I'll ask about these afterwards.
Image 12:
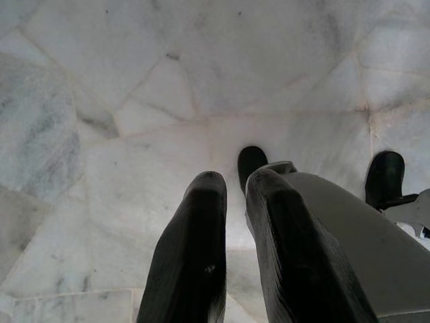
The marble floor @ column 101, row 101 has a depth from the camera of 69.0 centimetres.
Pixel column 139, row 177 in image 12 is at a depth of 69.5 centimetres.
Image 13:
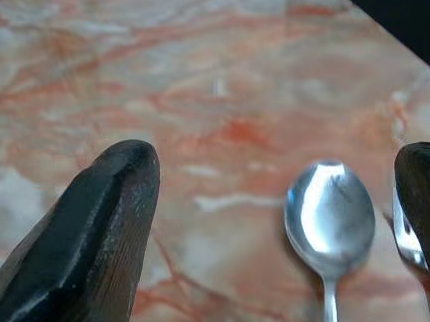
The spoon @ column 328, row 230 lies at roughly 18.5 centimetres from the camera.
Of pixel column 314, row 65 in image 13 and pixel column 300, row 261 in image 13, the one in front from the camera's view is pixel column 300, row 261 in image 13.
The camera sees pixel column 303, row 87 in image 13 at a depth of 32.3 centimetres.
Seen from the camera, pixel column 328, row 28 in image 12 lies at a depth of 63.2 centimetres.
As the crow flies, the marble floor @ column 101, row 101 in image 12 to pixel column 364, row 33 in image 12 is 65.6 centimetres.
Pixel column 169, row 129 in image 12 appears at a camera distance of 67.8 centimetres.
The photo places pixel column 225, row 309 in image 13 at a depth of 17.4 centimetres.
